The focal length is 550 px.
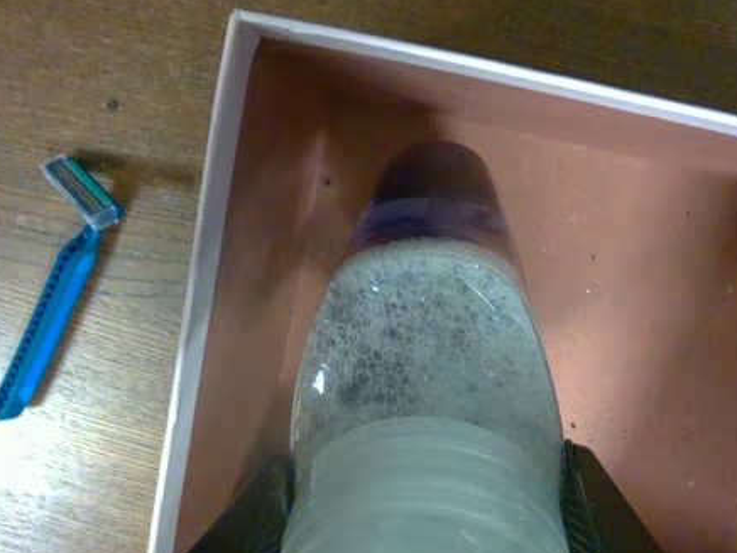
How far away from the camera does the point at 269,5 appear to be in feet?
0.659

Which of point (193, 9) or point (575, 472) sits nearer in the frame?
point (575, 472)

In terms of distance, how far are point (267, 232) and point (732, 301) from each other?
0.165 metres

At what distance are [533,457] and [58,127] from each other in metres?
0.222

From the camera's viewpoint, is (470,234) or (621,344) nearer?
(470,234)

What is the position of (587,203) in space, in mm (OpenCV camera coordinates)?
(79, -26, 193)

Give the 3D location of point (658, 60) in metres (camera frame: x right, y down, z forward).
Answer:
(0.099, -0.074, 0.183)

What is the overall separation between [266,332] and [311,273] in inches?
1.48

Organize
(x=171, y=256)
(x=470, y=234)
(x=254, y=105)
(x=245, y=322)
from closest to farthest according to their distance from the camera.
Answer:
(x=470, y=234) < (x=254, y=105) < (x=245, y=322) < (x=171, y=256)

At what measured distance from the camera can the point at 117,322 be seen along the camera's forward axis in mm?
231

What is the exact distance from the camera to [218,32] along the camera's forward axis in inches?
8.08

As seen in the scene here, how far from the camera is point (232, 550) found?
6.3cm

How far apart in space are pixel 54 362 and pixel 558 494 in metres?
0.228

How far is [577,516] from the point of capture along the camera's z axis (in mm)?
68

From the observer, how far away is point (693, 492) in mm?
205

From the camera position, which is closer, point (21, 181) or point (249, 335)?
point (249, 335)

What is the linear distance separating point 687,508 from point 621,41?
0.176m

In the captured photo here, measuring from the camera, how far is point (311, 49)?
0.120m

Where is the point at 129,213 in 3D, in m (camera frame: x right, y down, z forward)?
(-0.095, -0.025, 0.222)

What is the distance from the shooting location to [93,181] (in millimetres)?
217

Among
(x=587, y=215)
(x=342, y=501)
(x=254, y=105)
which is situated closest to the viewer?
(x=342, y=501)

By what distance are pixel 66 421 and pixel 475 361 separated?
0.227 metres

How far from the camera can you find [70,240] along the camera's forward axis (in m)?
0.228
